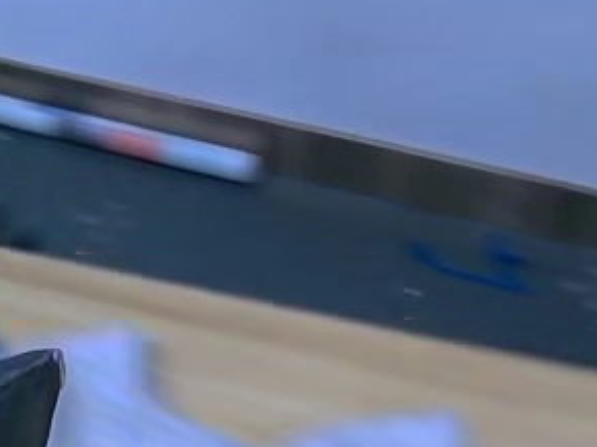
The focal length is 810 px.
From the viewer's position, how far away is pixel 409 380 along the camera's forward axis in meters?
0.226

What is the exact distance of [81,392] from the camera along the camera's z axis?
0.222 meters

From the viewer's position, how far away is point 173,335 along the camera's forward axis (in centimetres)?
23.8

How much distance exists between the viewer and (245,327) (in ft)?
0.789

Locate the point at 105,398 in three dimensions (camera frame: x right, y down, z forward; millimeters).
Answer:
(-54, 49, 220)

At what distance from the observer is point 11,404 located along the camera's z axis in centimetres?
8.3

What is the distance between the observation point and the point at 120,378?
226 millimetres

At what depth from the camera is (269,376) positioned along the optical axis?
8.98 inches

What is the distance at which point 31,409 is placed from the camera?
0.090 metres

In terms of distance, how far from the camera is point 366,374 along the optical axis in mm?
229
